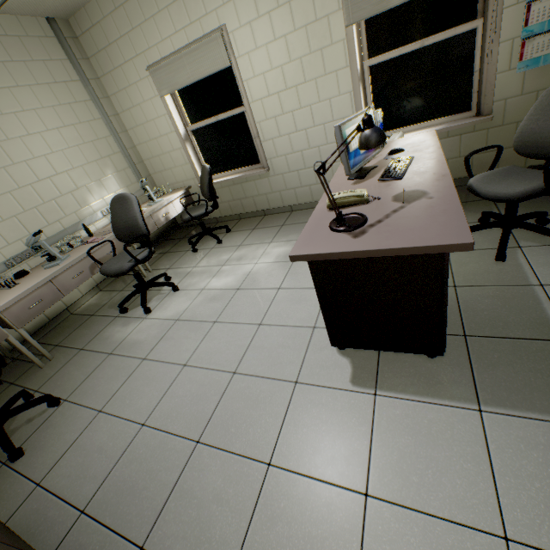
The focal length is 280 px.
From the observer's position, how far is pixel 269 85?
3506 millimetres

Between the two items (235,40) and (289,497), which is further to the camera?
(235,40)

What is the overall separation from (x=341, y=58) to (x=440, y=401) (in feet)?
11.5

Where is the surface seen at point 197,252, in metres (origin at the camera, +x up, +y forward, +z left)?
(0.35, 4.24, 1.20)

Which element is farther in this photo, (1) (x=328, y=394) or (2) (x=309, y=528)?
(1) (x=328, y=394)

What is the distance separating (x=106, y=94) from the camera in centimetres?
434

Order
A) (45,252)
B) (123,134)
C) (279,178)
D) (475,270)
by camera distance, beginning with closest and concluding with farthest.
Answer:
(475,270) → (45,252) → (279,178) → (123,134)

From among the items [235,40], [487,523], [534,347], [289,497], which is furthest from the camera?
[235,40]

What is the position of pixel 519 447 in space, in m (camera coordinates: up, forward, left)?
(-0.77, 1.23, -1.09)

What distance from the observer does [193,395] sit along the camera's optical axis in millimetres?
2006

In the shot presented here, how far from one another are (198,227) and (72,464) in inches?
160

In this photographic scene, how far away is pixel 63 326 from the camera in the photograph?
3.56m

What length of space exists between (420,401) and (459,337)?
539 mm

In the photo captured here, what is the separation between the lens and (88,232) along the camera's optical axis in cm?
379

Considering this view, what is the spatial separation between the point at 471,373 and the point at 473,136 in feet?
9.39

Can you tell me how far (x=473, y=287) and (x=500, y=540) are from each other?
1.50 metres

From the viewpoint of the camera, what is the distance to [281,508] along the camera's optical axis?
1305 mm

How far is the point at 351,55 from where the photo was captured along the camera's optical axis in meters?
3.03

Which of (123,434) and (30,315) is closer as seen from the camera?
(123,434)

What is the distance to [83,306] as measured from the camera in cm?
387

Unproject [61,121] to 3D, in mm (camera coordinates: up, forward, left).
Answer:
(2098, 3762, 2921)

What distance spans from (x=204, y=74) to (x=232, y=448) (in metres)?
4.27

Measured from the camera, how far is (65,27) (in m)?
3.85
